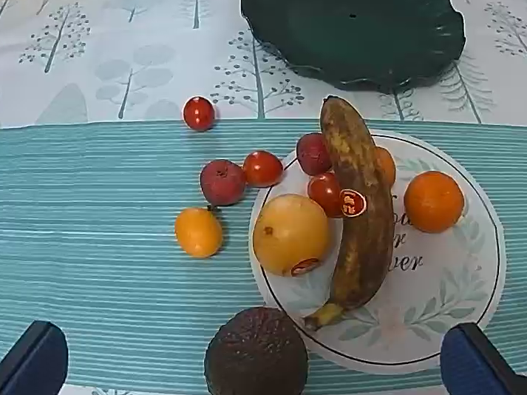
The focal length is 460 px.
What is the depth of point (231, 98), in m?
0.408
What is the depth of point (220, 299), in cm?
31.1
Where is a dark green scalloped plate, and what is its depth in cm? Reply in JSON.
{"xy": [429, 44], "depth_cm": 43.2}
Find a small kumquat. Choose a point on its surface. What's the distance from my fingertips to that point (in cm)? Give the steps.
Where the fingertips would meet: pixel (248, 317), depth ≈ 13.1 cm
Small kumquat: pixel (199, 231), depth ≈ 30.9 cm
Forward = object depth - fingertip depth = 30.9 - 13.1 = 17.8 cm
Right of the fingertips ≈ -3.4 cm
Down from the fingertips ≈ -1.3 cm
Distance = √(forward² + right² + down²) = √(17.8² + (-3.4)² + (-1.3)²) = 18.2 cm
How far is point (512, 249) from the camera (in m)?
0.323
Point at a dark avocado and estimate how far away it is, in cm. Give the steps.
Pixel: (255, 361)
Edge pixels: (204, 363), (309, 363)
Size in pixels = 309 - 204 = 105 px
Physical size ≈ 5.9 cm
Distance from the camera = focal length × physical size / size in pixels = 460 × 5.9 / 105 = 25.8 cm
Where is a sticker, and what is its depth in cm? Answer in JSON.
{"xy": [306, 267], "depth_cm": 29.7}
